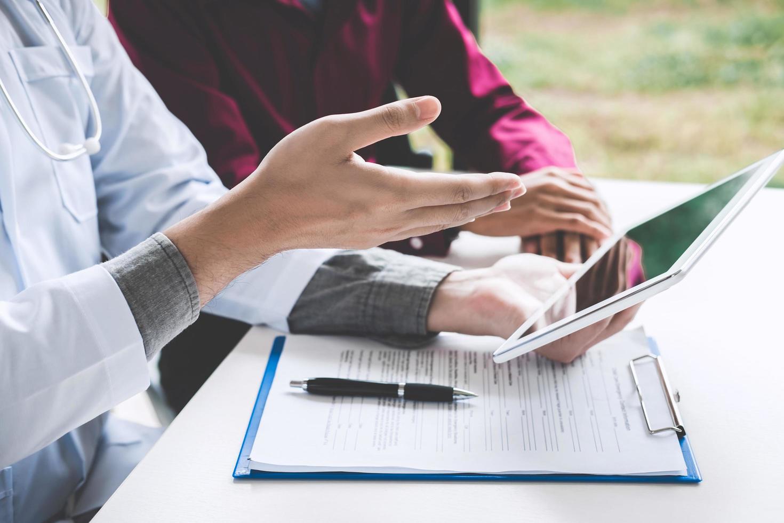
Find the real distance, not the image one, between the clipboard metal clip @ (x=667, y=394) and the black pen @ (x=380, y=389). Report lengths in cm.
21.6 centimeters
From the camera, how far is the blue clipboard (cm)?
64.7 centimeters
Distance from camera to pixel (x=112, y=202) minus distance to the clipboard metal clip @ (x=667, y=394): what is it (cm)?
19.0 centimeters
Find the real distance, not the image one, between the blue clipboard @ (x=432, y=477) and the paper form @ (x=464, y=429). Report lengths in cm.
5.5 centimeters
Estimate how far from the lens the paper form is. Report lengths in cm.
69.0 centimeters
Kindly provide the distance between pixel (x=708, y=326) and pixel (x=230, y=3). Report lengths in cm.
60.8 centimeters
